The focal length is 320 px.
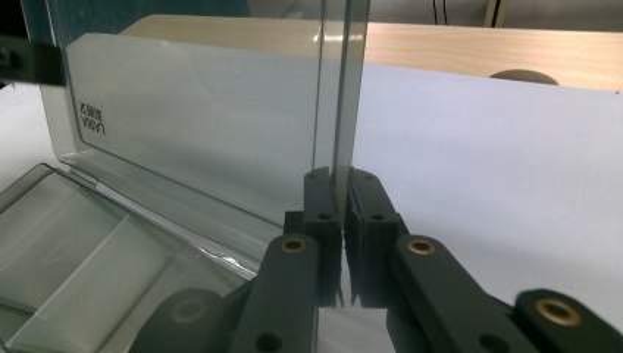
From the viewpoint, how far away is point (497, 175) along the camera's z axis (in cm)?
16.6

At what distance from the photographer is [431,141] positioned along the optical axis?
0.190 m

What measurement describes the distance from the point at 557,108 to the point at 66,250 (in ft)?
0.950

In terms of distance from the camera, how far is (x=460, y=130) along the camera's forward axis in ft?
0.626

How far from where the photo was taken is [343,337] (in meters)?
0.134

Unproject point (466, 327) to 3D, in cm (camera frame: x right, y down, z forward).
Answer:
(2.4, 2.3, 4.9)

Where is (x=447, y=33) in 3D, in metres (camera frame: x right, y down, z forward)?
(0.128, -0.134, 0.299)

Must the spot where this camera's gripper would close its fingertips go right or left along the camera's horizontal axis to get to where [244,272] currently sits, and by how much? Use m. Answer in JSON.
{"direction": "left", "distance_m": 0.041}

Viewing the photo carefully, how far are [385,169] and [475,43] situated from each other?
18.0cm

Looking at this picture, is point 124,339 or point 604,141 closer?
point 124,339

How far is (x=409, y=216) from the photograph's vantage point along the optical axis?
0.533 feet

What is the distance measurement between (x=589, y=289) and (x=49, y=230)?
0.251 metres

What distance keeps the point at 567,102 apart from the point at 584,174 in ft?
0.183

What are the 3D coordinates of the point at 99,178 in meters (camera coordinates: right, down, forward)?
(-0.136, 0.002, 0.203)

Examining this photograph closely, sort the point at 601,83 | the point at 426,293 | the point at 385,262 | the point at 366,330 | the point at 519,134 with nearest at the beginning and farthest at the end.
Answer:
the point at 426,293
the point at 385,262
the point at 366,330
the point at 519,134
the point at 601,83

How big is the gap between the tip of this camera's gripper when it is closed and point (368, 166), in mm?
81

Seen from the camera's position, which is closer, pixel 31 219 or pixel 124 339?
pixel 124 339

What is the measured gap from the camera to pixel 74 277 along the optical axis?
0.440ft

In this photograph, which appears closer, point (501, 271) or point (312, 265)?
point (312, 265)

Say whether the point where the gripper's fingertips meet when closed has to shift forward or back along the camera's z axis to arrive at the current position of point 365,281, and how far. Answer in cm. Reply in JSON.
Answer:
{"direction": "back", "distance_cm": 3.4}

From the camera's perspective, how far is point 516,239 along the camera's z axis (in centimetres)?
14.4

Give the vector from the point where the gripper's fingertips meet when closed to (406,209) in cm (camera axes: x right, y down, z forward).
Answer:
(4.0, 1.1, 5.3)

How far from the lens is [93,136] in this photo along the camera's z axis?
19.8 cm

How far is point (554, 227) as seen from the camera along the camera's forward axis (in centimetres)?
14.3

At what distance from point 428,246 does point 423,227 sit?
9.1 centimetres

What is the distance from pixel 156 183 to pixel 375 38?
24.7 centimetres

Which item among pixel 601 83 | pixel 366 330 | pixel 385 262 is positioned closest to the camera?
pixel 385 262
